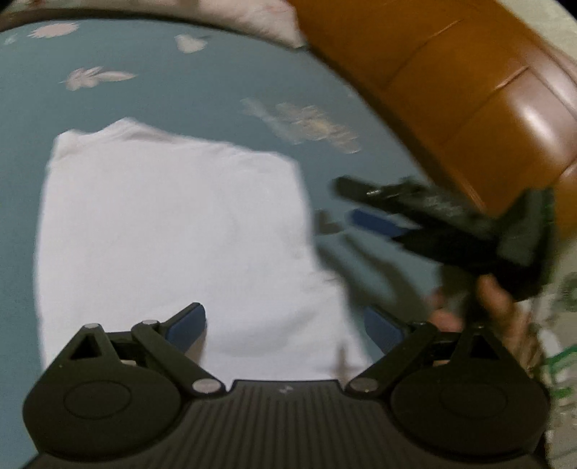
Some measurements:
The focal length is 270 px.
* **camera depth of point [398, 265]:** 0.321 meters
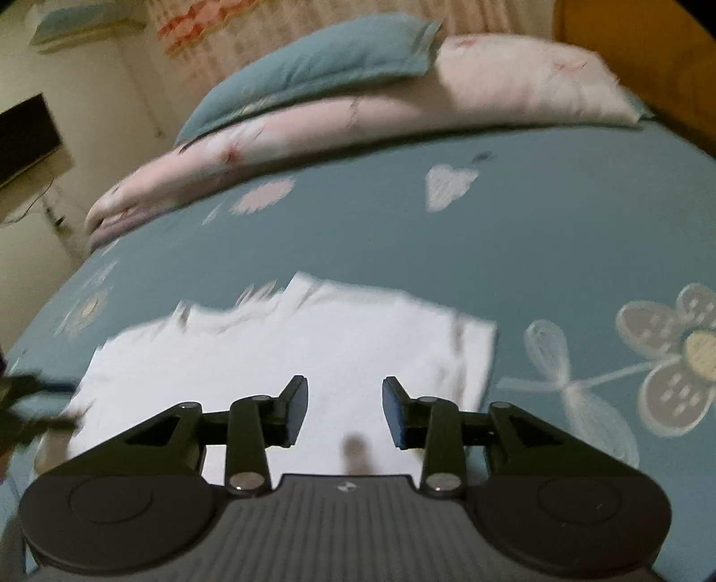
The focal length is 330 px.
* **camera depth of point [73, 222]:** 1.430 meters
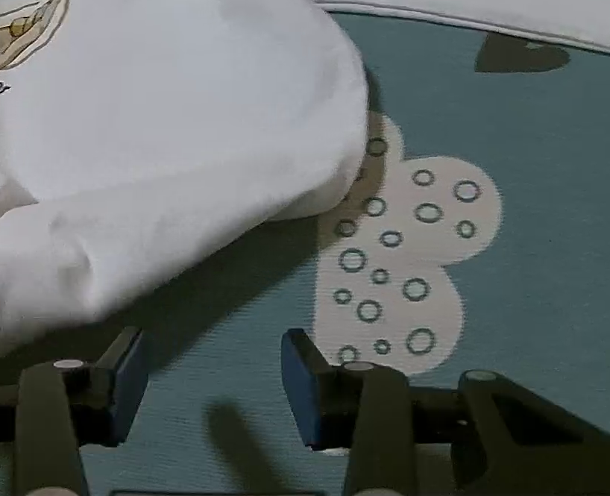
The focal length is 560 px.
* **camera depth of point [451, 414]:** 0.088 meters
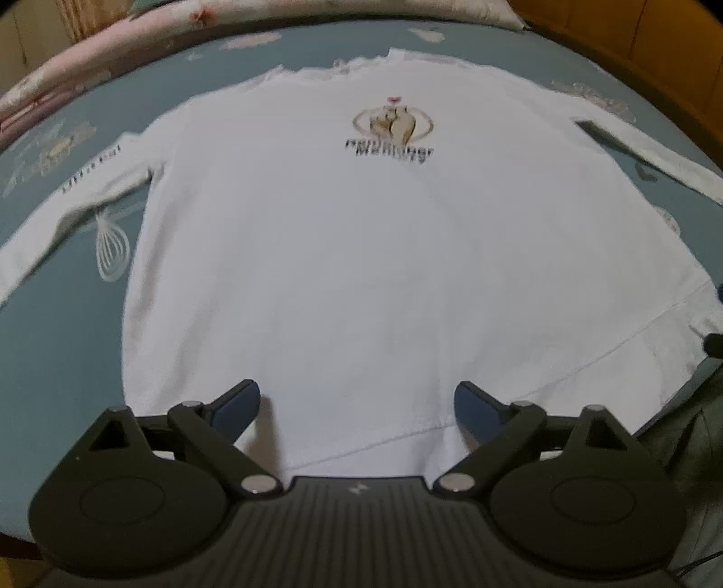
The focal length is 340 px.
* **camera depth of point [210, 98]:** 0.345 meters
